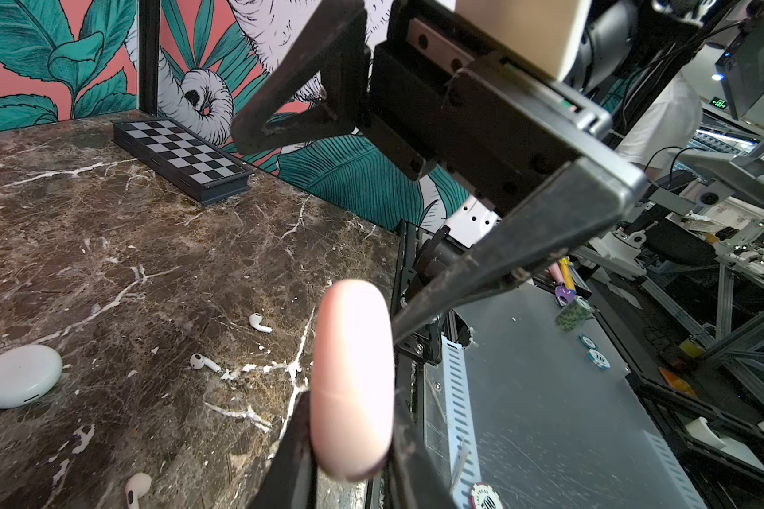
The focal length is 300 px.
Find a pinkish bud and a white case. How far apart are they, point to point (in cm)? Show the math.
Pinkish bud: at (134, 489), depth ≈ 23.1 cm
White case: at (20, 375), depth ≈ 24.9 cm
Offset in the image plane ≈ 13.1 cm
Depth offset = 24.9 − 23.1 = 1.8 cm
Distance = √(offset in the image plane² + depth offset²) = √(13.1² + 1.8²) = 13.2 cm
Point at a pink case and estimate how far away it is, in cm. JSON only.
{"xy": [353, 392], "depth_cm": 6.7}
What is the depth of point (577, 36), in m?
0.10
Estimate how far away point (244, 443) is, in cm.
28.7
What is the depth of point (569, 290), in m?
0.79
